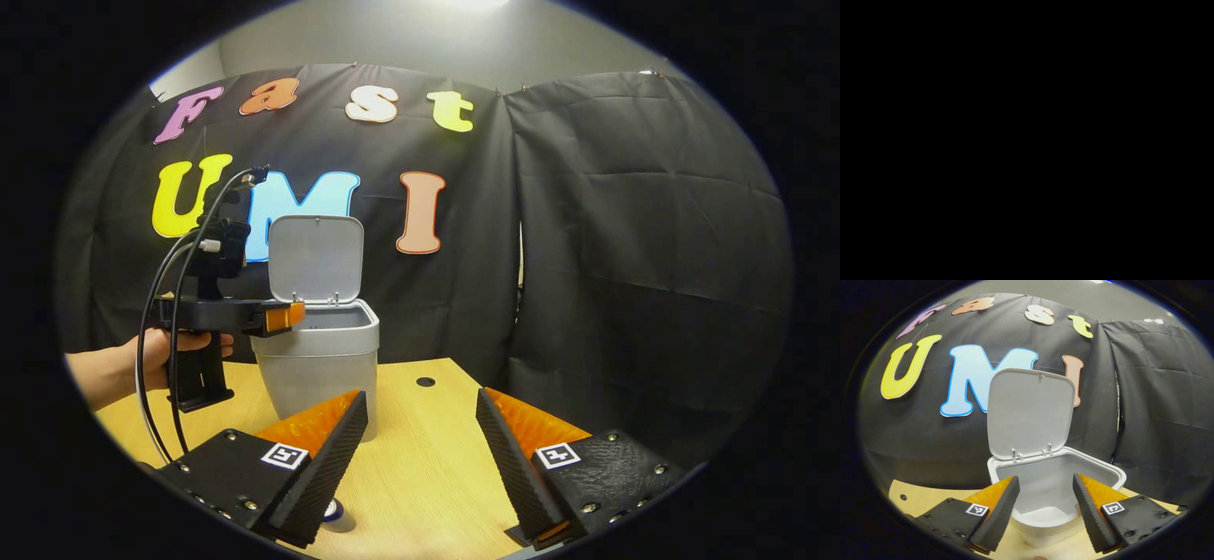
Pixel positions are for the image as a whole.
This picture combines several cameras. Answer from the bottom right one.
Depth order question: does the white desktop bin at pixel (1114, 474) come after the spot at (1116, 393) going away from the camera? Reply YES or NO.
NO
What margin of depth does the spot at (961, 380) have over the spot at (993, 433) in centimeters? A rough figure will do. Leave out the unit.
17
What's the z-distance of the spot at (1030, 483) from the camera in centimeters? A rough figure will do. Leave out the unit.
28
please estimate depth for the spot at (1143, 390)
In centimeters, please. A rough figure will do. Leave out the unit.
52
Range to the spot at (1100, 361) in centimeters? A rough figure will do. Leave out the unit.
66
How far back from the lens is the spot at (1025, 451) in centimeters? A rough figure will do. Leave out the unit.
27
